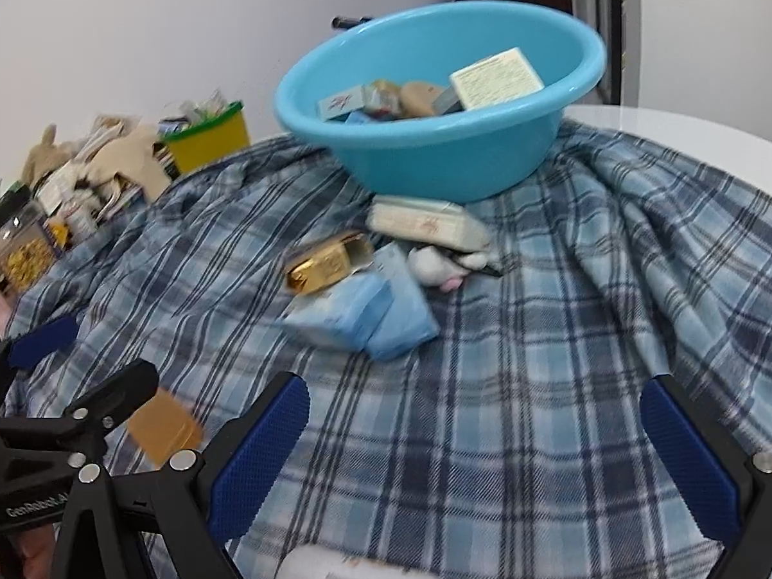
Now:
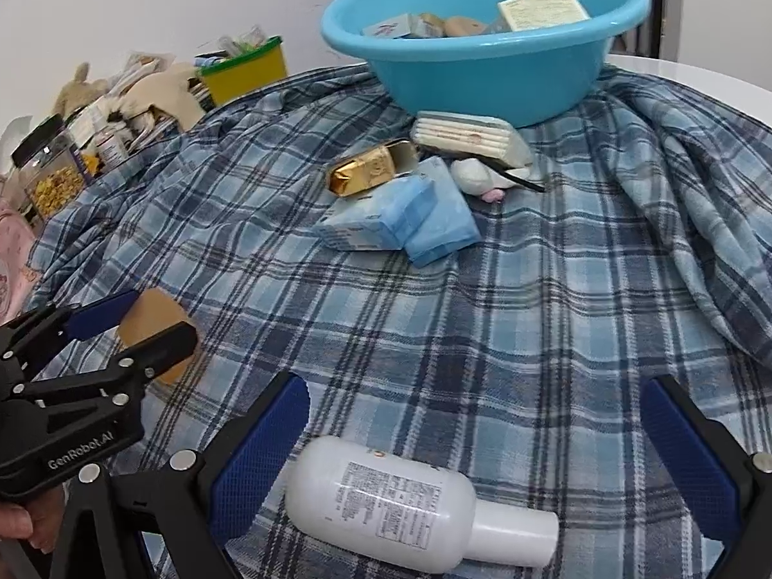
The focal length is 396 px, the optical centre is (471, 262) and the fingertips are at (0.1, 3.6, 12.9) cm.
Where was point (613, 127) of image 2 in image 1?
[571, 195]
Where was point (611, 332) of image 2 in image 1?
[573, 422]
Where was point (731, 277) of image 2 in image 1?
[693, 359]
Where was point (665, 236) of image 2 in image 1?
[625, 319]
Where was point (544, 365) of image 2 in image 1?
[507, 463]
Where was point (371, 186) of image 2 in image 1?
[328, 283]
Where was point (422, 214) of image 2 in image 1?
[379, 314]
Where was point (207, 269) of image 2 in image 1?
[177, 360]
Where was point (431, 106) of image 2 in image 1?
[387, 190]
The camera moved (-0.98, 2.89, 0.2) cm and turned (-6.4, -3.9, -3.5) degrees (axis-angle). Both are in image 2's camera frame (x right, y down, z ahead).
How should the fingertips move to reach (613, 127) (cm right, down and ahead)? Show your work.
In image 1: (571, 195)
Lens distortion: too large to triangulate
Depth ≈ 30.3 cm
Right of the camera ≈ 11.9 cm
Down from the camera ≈ -11.3 cm
From the fingertips = (right, down, depth) − fingertips = (11.9, -11.3, 30.3) − (0.1, 3.6, 12.9) = (11.8, -14.9, 17.4) cm
Is that point where the fingertips would close? no
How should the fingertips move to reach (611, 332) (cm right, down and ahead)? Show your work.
In image 1: (573, 422)
Lens distortion: too large to triangulate
Depth ≈ 18.6 cm
Right of the camera ≈ 7.0 cm
Down from the camera ≈ 3.5 cm
From the fingertips = (right, down, depth) − fingertips = (7.0, 3.5, 18.6) − (0.1, 3.6, 12.9) = (6.9, -0.1, 5.7) cm
Is that point where the fingertips would close? no
